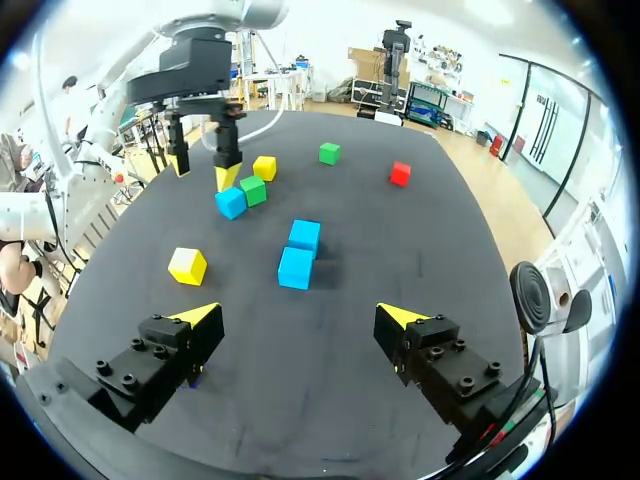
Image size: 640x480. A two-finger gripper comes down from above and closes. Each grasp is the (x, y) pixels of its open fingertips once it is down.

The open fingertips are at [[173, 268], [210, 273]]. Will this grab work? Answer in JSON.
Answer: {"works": true}

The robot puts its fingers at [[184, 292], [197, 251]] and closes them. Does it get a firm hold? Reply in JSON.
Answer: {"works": true}

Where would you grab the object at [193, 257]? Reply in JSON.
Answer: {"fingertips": [[180, 298], [200, 246]]}

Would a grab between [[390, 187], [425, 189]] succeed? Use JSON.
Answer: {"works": false, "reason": "misses"}

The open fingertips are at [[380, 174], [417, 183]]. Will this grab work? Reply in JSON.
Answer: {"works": true}

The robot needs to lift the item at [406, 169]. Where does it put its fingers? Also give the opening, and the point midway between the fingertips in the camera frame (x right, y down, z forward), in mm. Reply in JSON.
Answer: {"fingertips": [[385, 173], [411, 182]], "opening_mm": 51, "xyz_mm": [168, -99, 348]}

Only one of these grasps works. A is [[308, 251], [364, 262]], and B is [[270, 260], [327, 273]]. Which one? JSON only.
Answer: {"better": "B", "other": "slips"}

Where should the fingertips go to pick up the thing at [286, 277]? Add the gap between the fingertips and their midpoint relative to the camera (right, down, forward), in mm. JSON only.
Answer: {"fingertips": [[272, 269], [320, 277]], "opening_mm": 52, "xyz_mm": [-10, 43, 218]}

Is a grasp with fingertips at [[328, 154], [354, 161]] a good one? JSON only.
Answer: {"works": false, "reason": "finger_hits_object"}

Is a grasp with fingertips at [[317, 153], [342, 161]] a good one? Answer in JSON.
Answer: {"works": true}

